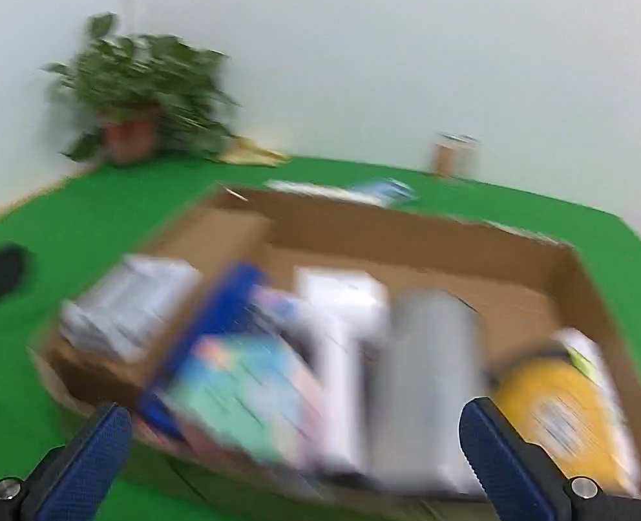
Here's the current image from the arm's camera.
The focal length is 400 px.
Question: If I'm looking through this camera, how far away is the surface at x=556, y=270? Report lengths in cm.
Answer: 38.3

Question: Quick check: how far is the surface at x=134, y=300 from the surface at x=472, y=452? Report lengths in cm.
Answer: 22.5

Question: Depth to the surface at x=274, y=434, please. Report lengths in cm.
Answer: 17.0

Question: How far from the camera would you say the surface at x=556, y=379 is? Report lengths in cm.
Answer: 18.4

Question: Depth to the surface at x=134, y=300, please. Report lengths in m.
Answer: 0.244

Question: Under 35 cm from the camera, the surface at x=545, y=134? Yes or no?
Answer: No.

